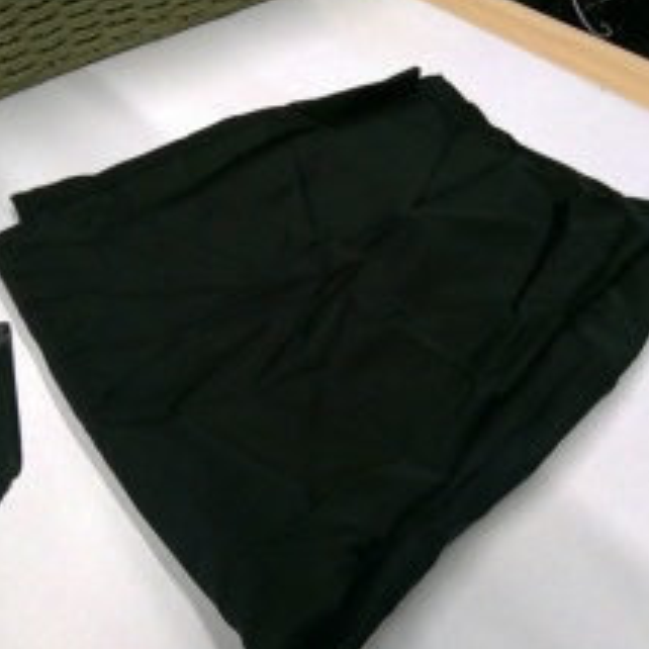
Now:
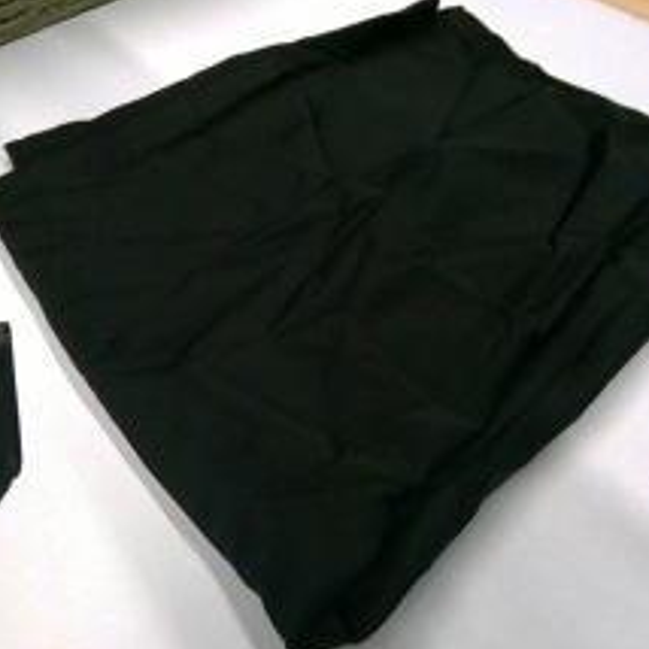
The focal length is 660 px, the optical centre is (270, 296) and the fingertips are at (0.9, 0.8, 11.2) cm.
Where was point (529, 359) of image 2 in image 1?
[490, 418]
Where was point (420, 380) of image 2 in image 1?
[390, 436]
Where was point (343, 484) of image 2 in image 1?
[317, 533]
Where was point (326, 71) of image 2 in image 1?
[313, 135]
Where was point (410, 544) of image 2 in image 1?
[375, 590]
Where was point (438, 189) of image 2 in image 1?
[412, 255]
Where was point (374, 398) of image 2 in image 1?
[348, 453]
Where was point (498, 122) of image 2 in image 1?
[470, 192]
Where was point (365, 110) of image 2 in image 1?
[348, 176]
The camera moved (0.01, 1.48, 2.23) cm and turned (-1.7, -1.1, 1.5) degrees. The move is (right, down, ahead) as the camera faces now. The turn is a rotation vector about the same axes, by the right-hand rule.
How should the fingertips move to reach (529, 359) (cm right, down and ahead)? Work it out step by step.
In image 1: (490, 418)
Lens distortion: small
Corrected for the turn = (490, 418) rotated by (1.7, 1.1, -1.5) degrees = (506, 393)
Disparity in y = 393 - 359 = 34 px
Pixels from centre = 393 - 296 = 97 px
Depth = (focal length × move down - pixels from centre × move ahead) / disparity = (660 × 1.48 - 97 × 2.23) / 34 = (976.8 - 216.31) / 34 = 760.49 / 34 = 22.4 cm
Right of the camera = (x - centre x) × depth / focal length = (529 - 270) × 22.4 / 660 = 8.8 cm
Down from the camera = (y - centre y) × depth / focal length = (359 - 296) × 22.4 / 660 = 2.1 cm
Offset = (right, down, depth) - fingertips = (8.8, 2.1, 22.4) - (0.9, 0.8, 11.2) = (7.9, 1.3, 11.2) cm
Between the fingers? no
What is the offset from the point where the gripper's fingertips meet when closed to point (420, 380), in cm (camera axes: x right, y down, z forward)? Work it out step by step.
In image 1: (390, 436)
Lens distortion: small
Corrected for the turn = (390, 436) rotated by (1.7, 1.1, -1.5) degrees = (406, 413)
Disparity in y = 413 - 380 = 33 px
Pixels from centre = 413 - 296 = 117 px
Depth = (focal length × move down - pixels from centre × move ahead) / disparity = (660 × 1.48 - 117 × 2.23) / 33 = (976.8 - 260.91) / 33 = 715.89 / 33 = 21.7 cm
Right of the camera = (x - centre x) × depth / focal length = (420 - 270) × 21.7 / 660 = 4.9 cm
Down from the camera = (y - centre y) × depth / focal length = (380 - 296) × 21.7 / 660 = 2.8 cm
Offset = (right, down, depth) - fingertips = (4.9, 2.8, 21.7) - (0.9, 0.8, 11.2) = (4.0, 2.0, 10.5) cm
Between the fingers? no
